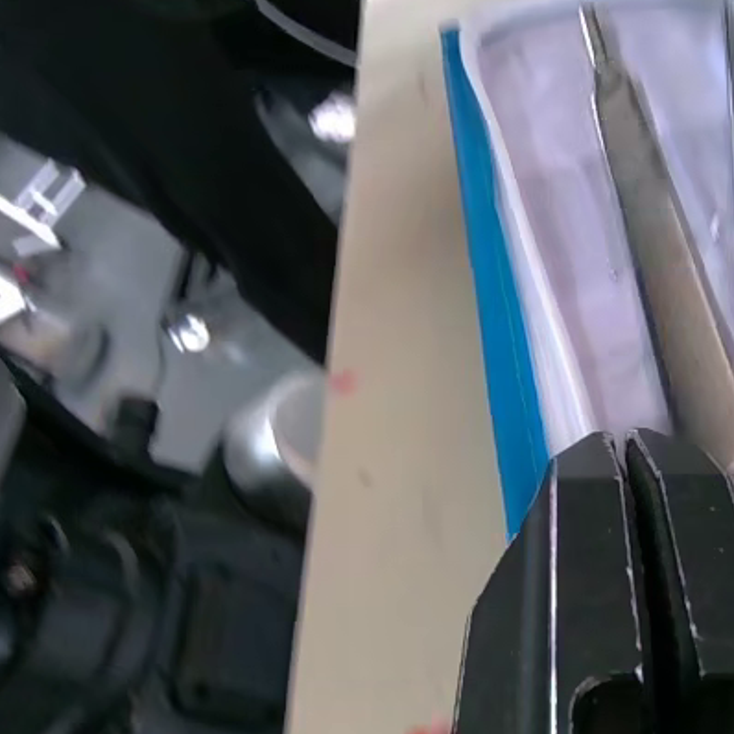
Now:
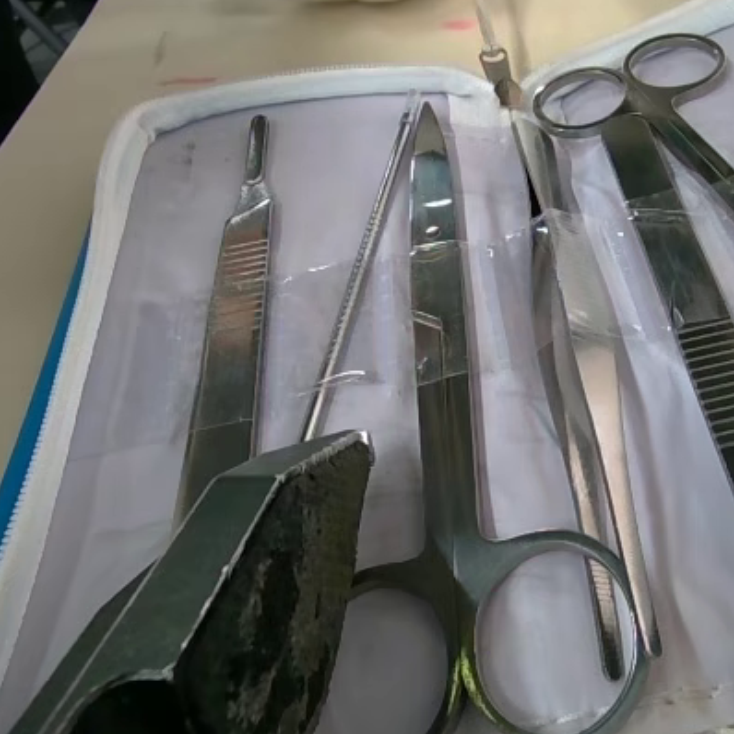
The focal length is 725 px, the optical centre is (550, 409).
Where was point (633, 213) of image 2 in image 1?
out of view
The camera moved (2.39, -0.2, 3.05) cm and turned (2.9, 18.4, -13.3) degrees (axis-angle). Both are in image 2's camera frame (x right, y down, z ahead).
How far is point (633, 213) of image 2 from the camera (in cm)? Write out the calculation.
Same point in image 1: out of view, so can't triangulate
Depth ≈ 12.7 cm
